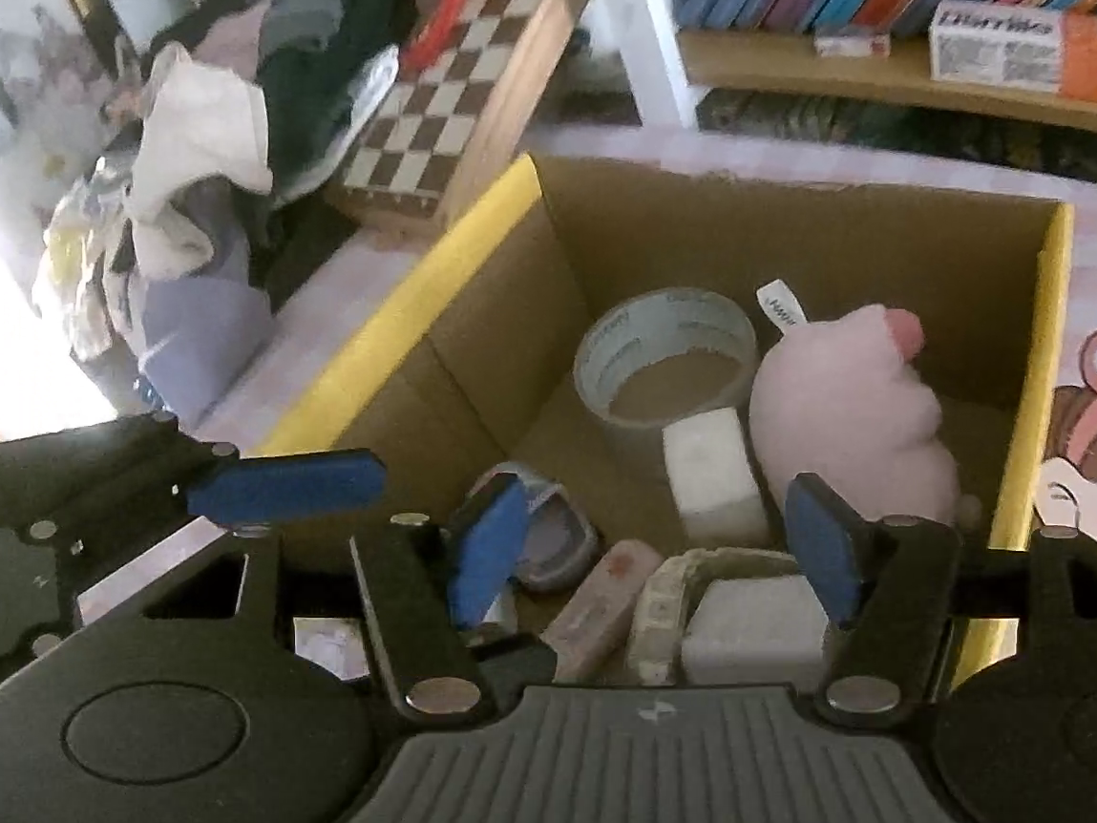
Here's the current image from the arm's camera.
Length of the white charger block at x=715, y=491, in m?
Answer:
Taking its longest dimension, the white charger block at x=715, y=491 measures about 0.050 m.
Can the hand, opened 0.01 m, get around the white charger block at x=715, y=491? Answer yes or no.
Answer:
no
